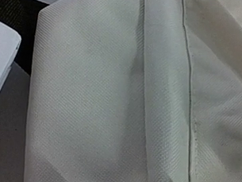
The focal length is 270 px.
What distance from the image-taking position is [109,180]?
110 millimetres

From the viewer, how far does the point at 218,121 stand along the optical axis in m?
0.123

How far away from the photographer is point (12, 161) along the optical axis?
0.161m

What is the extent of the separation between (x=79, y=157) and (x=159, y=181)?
35mm

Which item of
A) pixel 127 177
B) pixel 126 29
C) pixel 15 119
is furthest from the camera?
pixel 15 119

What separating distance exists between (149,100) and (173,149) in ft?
0.078

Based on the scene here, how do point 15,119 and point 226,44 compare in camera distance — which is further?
point 15,119

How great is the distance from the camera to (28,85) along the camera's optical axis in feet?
0.566

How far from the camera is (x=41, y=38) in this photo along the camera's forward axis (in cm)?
12.5

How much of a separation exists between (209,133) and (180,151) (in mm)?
21

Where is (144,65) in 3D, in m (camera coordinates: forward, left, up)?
(0.124, -0.011, 0.012)

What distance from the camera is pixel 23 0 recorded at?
0.170 meters

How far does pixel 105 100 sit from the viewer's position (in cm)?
12.2

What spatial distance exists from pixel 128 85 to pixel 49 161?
0.161 feet

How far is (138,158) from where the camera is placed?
0.363 feet

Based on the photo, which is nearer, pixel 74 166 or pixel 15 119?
pixel 74 166

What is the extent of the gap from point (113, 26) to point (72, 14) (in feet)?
0.070

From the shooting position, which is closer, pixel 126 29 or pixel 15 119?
pixel 126 29

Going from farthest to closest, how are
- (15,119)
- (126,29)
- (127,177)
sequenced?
(15,119), (126,29), (127,177)

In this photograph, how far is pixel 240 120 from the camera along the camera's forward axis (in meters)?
0.123

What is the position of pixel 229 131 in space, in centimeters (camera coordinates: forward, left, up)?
(12.1, -5.2, -2.0)

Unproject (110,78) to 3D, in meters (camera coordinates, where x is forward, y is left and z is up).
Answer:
(0.125, 0.005, 0.006)
